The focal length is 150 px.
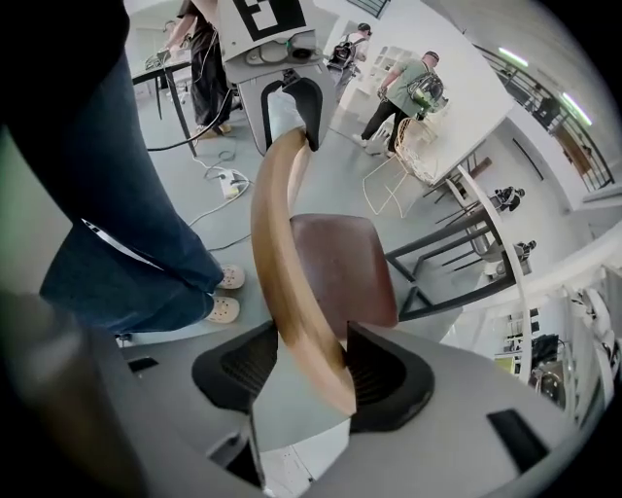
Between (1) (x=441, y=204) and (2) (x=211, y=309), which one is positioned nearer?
(2) (x=211, y=309)

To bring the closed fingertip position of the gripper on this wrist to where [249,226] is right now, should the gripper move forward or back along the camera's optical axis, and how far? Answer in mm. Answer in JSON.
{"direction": "forward", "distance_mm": 704}

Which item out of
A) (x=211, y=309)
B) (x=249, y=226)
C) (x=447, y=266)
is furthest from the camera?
(x=447, y=266)

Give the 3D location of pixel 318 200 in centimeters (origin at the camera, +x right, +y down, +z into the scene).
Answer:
(5.0, -36.6, 106.1)

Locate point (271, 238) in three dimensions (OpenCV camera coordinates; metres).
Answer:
(-0.027, -0.008, 0.098)

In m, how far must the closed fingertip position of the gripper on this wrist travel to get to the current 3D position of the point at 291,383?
0.74

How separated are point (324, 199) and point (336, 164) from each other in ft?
1.86

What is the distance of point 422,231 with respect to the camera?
53.98 inches

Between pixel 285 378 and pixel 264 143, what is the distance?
33.31 inches

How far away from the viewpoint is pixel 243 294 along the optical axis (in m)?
0.68

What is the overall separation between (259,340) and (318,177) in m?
1.29

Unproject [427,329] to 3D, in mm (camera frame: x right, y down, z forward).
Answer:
(913, 628, 900)

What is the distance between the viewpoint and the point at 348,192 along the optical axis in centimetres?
121.4

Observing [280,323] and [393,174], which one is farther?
[393,174]

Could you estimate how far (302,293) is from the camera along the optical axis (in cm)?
9.5

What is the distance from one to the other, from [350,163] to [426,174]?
782 millimetres

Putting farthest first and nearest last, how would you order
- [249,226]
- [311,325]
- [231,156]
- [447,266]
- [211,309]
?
[447,266] → [231,156] → [249,226] → [211,309] → [311,325]

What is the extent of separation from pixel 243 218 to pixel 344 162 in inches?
47.80

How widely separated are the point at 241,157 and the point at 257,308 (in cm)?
111.4

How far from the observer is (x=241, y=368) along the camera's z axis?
6.4 cm

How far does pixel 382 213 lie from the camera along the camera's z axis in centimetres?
124.5

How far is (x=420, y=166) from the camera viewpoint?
98.0 cm

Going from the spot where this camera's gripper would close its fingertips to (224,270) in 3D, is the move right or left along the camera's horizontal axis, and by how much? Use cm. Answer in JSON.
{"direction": "left", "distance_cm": 41.5}

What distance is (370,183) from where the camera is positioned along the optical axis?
1390 millimetres

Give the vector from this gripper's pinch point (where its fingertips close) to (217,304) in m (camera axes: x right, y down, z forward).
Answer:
(-0.430, 0.202, 0.483)

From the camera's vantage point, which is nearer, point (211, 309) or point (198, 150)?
point (211, 309)

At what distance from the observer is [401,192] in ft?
5.11
